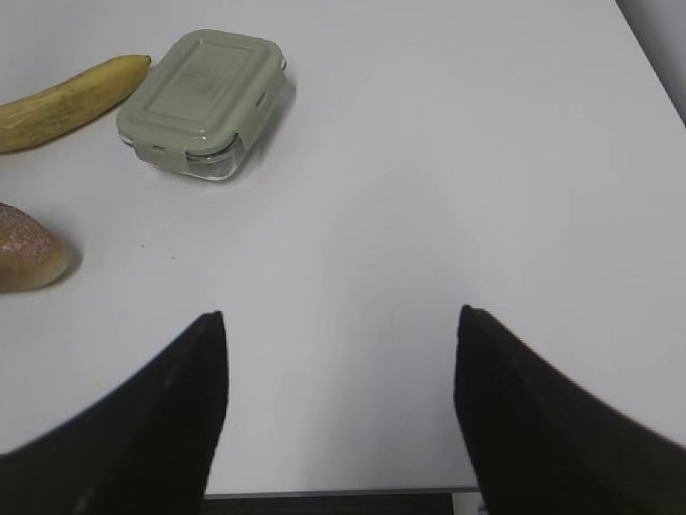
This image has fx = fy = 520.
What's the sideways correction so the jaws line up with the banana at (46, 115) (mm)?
Left 247 millimetres.
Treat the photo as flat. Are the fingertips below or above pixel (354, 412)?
Above.
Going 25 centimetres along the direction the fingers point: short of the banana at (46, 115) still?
Yes.
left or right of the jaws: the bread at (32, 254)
Left.
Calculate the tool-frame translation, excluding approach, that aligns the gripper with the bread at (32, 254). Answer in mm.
Left 208 millimetres and down 89 millimetres.
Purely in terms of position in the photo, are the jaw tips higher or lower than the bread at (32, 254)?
Lower.
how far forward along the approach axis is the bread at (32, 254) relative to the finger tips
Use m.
About 0.235 metres.
